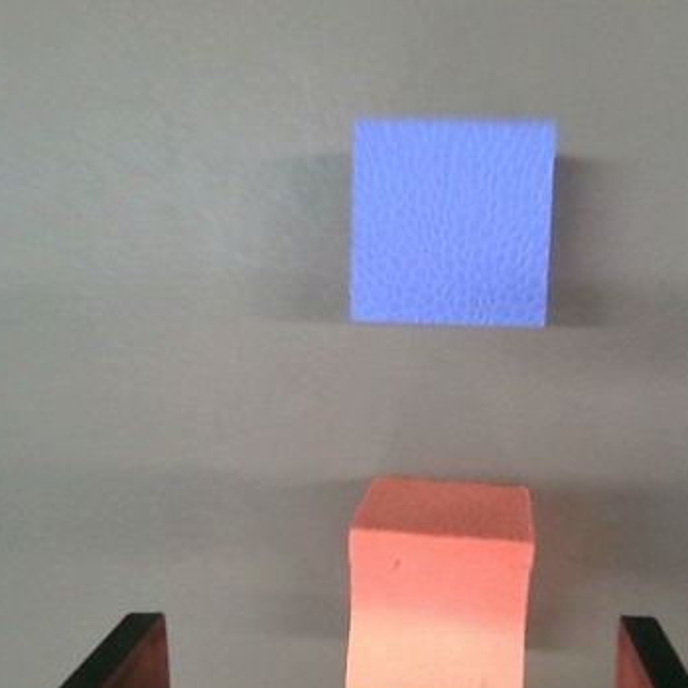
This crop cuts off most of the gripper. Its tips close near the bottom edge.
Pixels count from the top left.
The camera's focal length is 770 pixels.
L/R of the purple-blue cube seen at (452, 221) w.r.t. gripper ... right
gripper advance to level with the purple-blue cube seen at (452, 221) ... 7.7 centimetres
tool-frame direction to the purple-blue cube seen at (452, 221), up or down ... up
